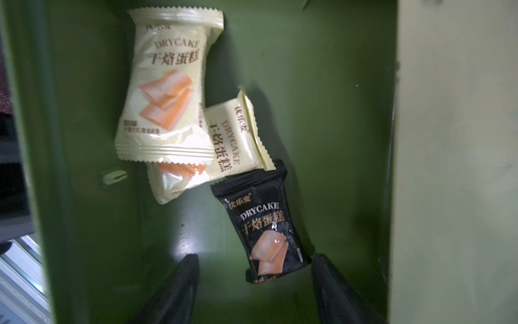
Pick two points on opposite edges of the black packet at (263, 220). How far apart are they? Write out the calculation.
Real size ≈ 6.8 cm
Opposite edges: (246, 172), (283, 275)
Size in pixels = √((283 − 246)² + (275 − 172)²) = 109 px
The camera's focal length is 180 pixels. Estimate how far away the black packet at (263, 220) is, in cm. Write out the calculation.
Depth = focal length × real size ÷ size in pixels = 180 × 6.8 ÷ 109 = 11.2 cm
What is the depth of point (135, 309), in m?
0.120
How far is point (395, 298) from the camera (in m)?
0.078
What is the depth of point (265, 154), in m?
0.117
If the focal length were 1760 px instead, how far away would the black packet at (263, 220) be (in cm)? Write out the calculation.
Depth = focal length × real size ÷ size in pixels = 1760 × 6.8 ÷ 109 = 109.8 cm
